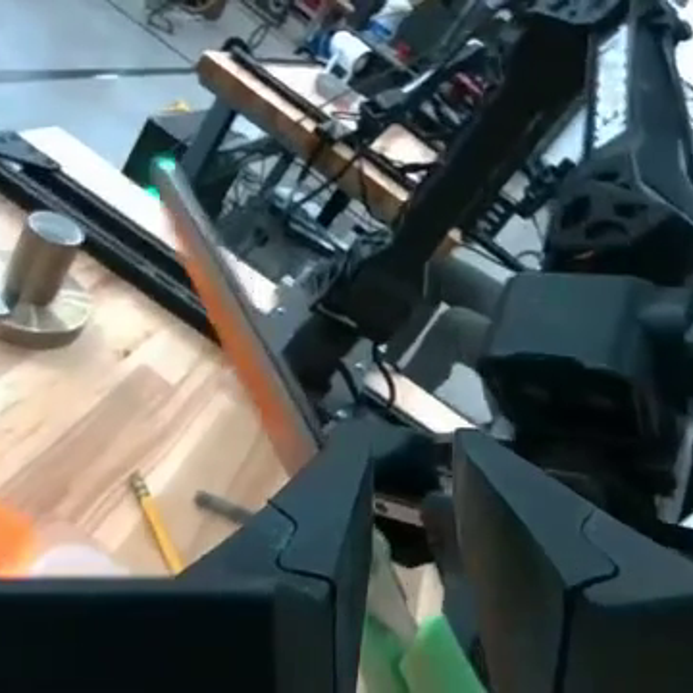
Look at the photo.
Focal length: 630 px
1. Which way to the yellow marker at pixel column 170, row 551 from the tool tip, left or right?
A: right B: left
B
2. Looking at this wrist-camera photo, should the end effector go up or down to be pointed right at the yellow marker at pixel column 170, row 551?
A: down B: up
A
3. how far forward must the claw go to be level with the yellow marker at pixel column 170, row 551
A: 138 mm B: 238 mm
B
